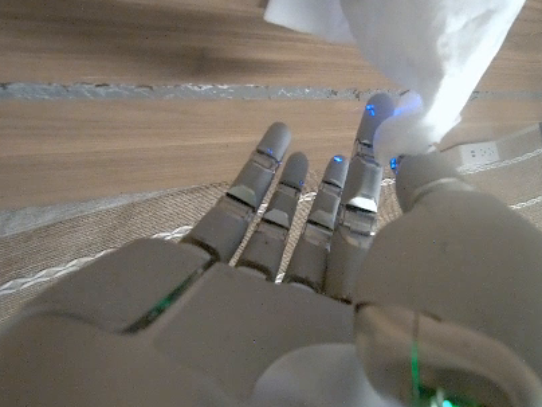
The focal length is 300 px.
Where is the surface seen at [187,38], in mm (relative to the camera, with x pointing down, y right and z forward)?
(-77, -40, 165)

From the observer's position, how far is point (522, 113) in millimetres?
449

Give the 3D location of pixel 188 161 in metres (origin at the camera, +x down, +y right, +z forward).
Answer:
(-0.041, -0.085, 0.349)

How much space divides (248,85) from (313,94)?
0.192 ft

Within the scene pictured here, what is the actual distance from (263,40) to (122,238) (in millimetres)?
334

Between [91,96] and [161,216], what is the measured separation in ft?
0.842

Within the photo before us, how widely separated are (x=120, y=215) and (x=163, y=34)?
31.6 cm

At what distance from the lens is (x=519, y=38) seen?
0.699 ft

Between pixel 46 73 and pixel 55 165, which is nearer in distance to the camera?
pixel 46 73

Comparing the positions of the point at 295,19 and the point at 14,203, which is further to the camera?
the point at 14,203

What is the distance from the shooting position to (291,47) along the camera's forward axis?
0.185 meters

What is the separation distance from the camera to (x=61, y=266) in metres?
0.405

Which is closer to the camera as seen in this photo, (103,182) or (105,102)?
(105,102)

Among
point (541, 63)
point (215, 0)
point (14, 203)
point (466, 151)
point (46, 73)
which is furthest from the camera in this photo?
point (466, 151)

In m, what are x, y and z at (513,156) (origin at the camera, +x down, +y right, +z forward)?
(-0.108, 0.596, 0.646)

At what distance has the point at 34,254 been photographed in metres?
0.400

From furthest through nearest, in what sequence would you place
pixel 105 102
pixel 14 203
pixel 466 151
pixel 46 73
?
pixel 466 151, pixel 14 203, pixel 105 102, pixel 46 73

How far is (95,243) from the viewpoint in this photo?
0.418 metres

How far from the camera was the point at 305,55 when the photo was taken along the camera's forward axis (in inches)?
7.61

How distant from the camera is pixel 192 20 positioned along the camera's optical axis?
0.154 metres

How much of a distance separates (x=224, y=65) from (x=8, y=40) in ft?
0.303

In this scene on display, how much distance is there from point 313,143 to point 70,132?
0.752 ft

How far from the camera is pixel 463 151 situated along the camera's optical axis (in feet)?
1.921
